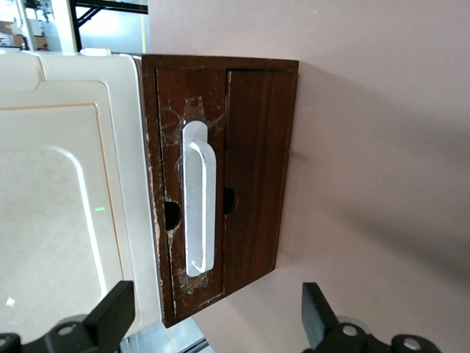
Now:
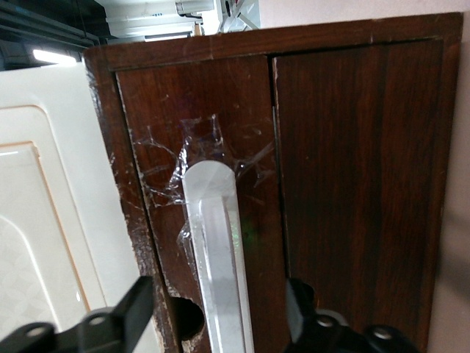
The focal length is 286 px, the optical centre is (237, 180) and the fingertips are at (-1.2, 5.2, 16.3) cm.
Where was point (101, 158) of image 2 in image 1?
[136, 117]
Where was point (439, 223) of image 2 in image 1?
[288, 157]
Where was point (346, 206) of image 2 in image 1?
[253, 147]
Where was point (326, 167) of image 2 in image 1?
[246, 127]
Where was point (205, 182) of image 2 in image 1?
[194, 132]
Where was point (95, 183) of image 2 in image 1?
[130, 133]
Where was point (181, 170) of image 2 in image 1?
[181, 126]
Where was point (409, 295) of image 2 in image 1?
[275, 194]
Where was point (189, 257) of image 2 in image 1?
[179, 176]
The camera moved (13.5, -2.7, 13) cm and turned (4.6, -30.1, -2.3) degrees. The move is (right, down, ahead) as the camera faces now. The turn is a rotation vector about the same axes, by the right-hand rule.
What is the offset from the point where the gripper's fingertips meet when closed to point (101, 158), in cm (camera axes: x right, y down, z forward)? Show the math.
In image 1: (136, 117)
Lens distortion: small
Corrected for the turn = (136, 117) rotated by (-4.6, 30.1, 2.3) degrees = (293, 142)
Parallax in x = 293 - 101 = 192 px
Pixels from centre = 293 - 237 = 56 px
Depth = (focal length × move right - pixels from centre × move ahead) / parallax = (286 × 13.5 - 56 × 13) / 192 = (3861 - 728) / 192 = 3133 / 192 = 16.3 cm
Right of the camera = (x - centre x) × depth / focal length = (101 - 237) × 16.3 / 286 = -7.8 cm
Down from the camera = (y - centre y) × depth / focal length = (158 - 180) × 16.3 / 286 = -1.3 cm
Offset = (right, down, depth) - fingertips = (-7.8, -1.3, 16.3) - (-1.2, 5.2, 16.3) = (-6.6, -6.5, 0.0) cm
Between the fingers? no
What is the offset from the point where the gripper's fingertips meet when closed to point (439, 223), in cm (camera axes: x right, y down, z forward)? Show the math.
In image 1: (288, 157)
Lens distortion: small, but the parallax is too slight for a reliable depth
Depth ≈ 19.7 cm
Right of the camera ≈ 14.1 cm
Down from the camera ≈ 3.0 cm
Offset = (right, down, depth) - fingertips = (14.1, 3.0, 19.7) - (-1.2, 5.2, 16.3) = (15.3, -2.2, 3.4) cm
Between the fingers? no
